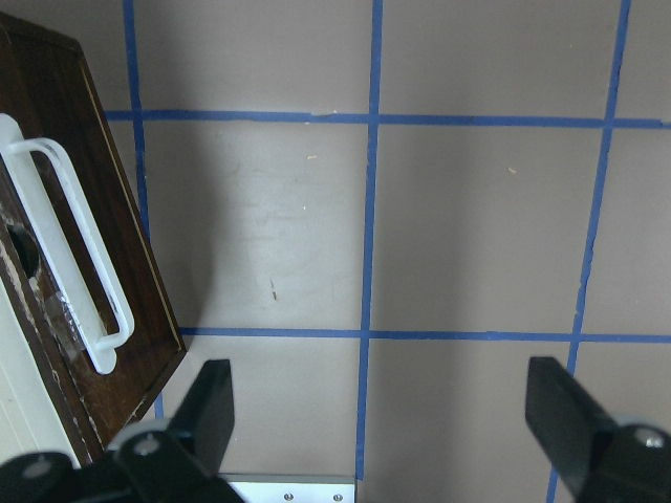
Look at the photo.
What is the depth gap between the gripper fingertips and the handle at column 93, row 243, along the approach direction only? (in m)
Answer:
0.195 m.
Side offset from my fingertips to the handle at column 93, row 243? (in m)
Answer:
Around 0.197 m left.
